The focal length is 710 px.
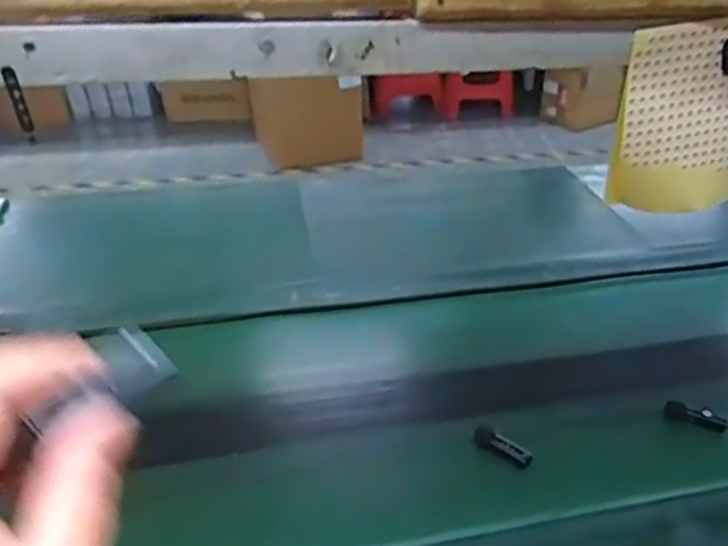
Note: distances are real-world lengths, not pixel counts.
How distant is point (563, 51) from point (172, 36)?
0.695 feet

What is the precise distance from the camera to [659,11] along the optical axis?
1.322ft

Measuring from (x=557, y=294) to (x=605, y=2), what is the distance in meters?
0.679

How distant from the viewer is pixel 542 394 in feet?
2.540

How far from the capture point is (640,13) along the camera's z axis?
404 millimetres

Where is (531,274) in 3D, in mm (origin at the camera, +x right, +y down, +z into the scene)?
(252, 3, 1049)

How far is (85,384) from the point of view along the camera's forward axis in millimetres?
236

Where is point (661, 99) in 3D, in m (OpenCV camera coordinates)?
(0.185, -0.107, 0.436)

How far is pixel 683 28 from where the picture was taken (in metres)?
0.412

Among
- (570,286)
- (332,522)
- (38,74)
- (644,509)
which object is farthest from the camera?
(570,286)

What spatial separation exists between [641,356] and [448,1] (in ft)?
1.768

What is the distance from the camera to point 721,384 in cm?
77.9

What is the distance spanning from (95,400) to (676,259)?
0.949m

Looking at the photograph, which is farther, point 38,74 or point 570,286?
point 570,286

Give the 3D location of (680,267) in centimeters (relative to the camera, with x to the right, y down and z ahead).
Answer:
(46.5, -0.9, 100.4)

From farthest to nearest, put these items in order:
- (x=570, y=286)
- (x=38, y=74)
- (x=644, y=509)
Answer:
1. (x=570, y=286)
2. (x=644, y=509)
3. (x=38, y=74)

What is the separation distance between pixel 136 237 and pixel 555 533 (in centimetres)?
109.2

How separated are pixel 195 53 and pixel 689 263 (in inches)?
32.94

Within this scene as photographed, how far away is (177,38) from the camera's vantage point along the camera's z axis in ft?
1.250

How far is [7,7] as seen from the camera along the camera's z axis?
1.191 feet

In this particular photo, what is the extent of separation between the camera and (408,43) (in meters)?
0.396

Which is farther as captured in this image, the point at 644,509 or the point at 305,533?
the point at 305,533
